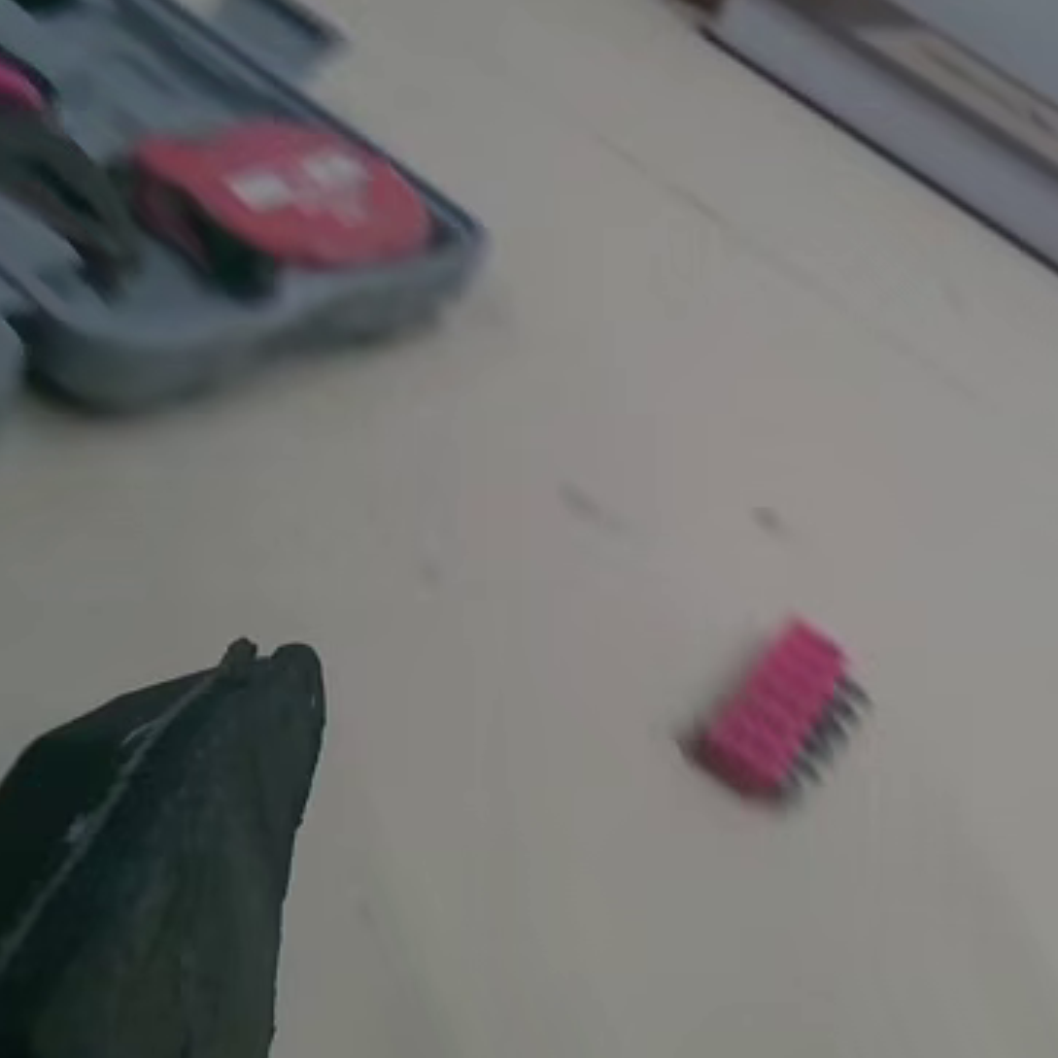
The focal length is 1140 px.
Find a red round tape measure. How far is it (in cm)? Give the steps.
Location: (287, 190)
Edge pixels: (135, 196), (421, 196)
Size in the image = 421 - 135 = 286 px
Real size ≈ 6.5 cm
Distance = focal length × real size / size in the image = 1140 × 6.5 / 286 = 25.9 cm
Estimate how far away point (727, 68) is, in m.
0.581
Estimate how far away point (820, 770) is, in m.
0.226
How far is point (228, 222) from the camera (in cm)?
24.8
